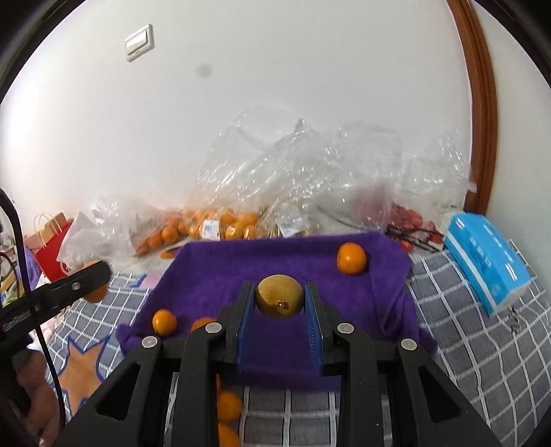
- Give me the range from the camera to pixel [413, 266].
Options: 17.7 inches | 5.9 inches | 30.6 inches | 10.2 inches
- 10.2 inches
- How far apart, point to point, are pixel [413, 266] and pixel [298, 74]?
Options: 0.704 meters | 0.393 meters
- 0.393 meters
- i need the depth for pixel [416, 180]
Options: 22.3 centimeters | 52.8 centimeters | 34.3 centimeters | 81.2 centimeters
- 34.3 centimeters
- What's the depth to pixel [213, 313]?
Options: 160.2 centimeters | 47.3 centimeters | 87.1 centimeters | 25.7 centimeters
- 25.7 centimeters
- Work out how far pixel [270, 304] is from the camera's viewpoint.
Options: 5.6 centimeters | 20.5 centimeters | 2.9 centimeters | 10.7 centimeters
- 10.7 centimeters
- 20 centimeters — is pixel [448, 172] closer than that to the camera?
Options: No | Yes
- No
